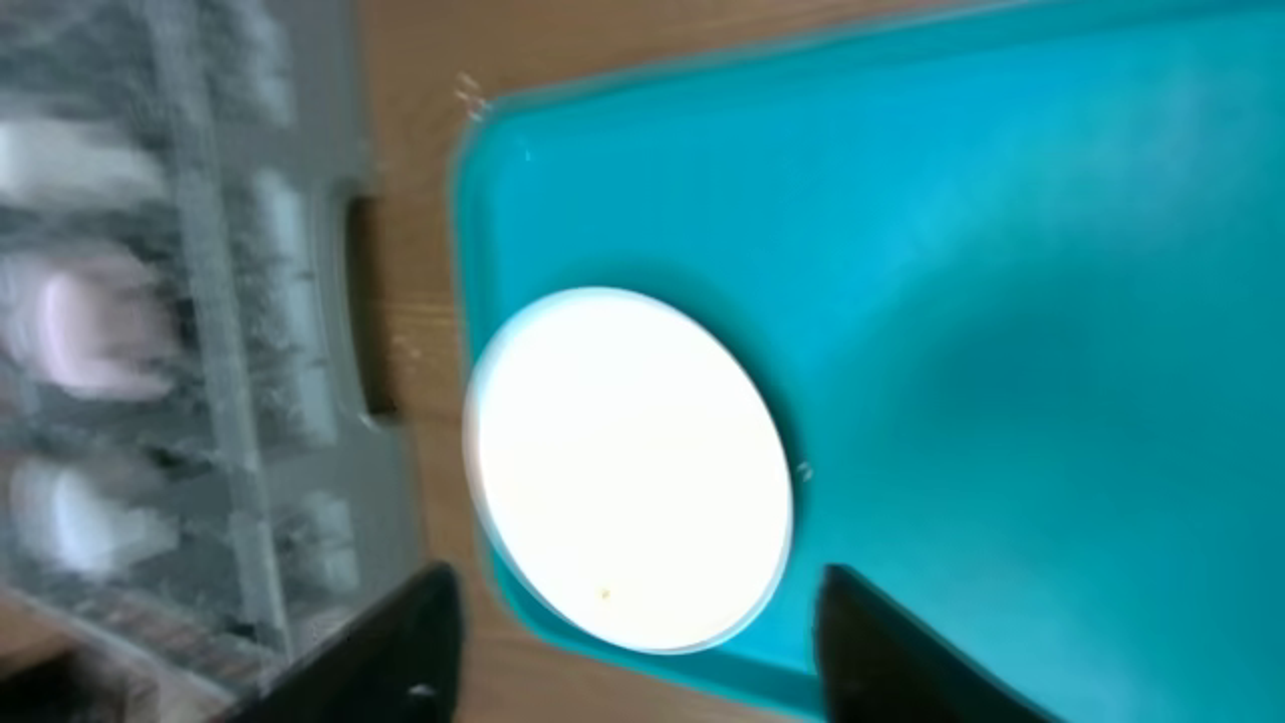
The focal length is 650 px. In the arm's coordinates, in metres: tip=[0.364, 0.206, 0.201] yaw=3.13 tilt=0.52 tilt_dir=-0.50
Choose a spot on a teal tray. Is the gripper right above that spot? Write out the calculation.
Teal tray: at (952, 203)
Going straight down, the gripper lands at: (862, 357)
Offset right in the image: about 0.030 m
Offset up in the image: about 0.064 m
Image right, in the arm's axes = (cos(yaw), sin(yaw)) = (cos(3.13), sin(3.13)) = (-1.000, 0.012)
Image up, in the arm's axes = (-sin(yaw), cos(yaw)) = (-0.012, -1.000)
Move = offset right * image right + offset up * image up = 0.030 * (-1.000, 0.012) + 0.064 * (-0.012, -1.000) = (-0.031, -0.064) m
Target = tip + move = (0.364, 0.206) + (-0.031, -0.064) = (0.333, 0.142) m
Length of the move = sqrt((-0.031)^2 + (-0.064)^2) = 0.071 m
Lined up (within 0.02 m)? 0.071 >= 0.02, so no
